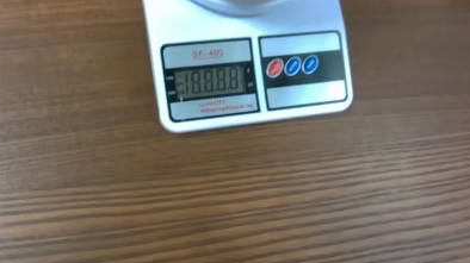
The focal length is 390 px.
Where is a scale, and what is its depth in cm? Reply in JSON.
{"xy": [251, 60], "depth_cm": 28.5}
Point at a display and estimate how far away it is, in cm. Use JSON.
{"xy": [218, 80], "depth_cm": 28.0}
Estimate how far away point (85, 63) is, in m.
0.285
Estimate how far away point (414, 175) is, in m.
0.322
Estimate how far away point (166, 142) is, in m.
0.289
